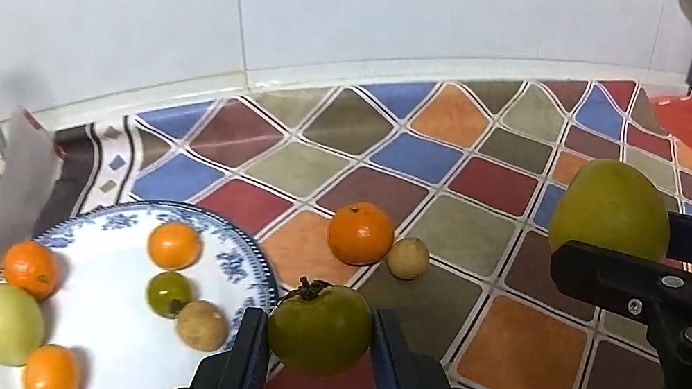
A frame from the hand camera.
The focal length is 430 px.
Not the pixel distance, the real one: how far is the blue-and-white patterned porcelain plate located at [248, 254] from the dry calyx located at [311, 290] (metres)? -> 0.15 m
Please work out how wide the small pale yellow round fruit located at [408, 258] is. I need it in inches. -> 1 in
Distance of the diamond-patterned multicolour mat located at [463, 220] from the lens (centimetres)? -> 31 cm
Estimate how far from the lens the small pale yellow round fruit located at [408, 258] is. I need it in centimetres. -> 25 cm
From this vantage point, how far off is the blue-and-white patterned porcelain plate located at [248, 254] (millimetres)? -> 269 mm
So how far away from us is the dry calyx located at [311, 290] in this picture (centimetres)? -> 12 cm
